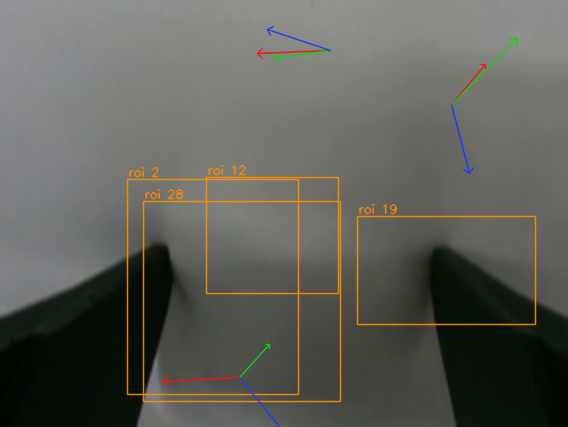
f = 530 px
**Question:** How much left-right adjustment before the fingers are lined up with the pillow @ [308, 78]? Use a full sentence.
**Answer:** To line the gripper up with the pillow @ [308, 78], it needs to move 0.3 cm to the right.

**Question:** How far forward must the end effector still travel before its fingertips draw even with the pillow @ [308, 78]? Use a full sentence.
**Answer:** Ignoring sideways offset, the pillow @ [308, 78] is ahead of the fingertips along the approach axis by 1.9 cm.

